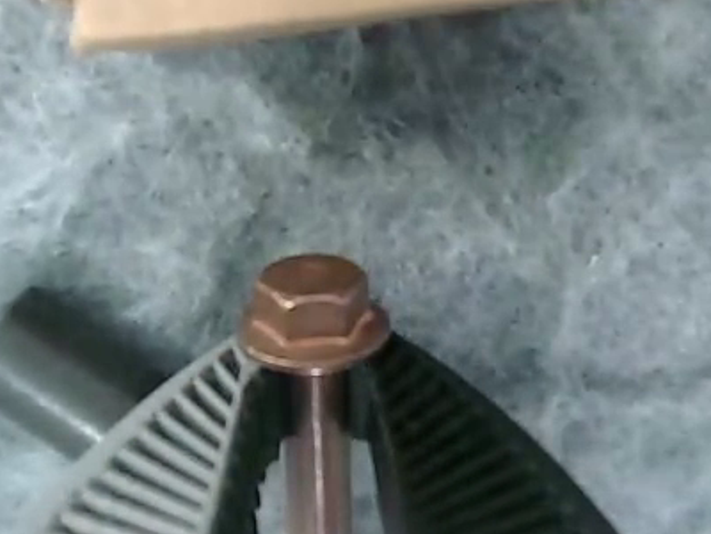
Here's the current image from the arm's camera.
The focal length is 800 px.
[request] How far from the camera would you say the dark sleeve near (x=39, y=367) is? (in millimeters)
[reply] 118
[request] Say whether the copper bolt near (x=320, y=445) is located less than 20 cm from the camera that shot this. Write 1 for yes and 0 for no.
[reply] 1
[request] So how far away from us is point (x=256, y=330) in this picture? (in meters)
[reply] 0.11
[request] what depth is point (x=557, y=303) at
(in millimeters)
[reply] 127
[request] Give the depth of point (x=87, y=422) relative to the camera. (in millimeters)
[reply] 119
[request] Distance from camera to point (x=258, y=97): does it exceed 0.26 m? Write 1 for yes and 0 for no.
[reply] 0
